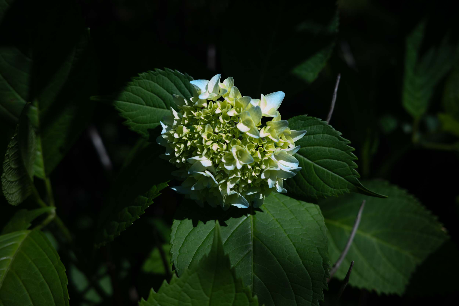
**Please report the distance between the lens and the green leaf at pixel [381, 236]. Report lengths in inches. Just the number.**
15.1

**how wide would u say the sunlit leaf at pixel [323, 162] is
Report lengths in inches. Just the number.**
2.3

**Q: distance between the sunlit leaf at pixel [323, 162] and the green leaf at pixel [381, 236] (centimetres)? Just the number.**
15.4

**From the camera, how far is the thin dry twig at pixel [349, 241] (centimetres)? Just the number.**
31.7

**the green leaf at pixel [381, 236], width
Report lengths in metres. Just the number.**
0.099

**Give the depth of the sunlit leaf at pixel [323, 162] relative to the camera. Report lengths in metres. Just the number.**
0.274

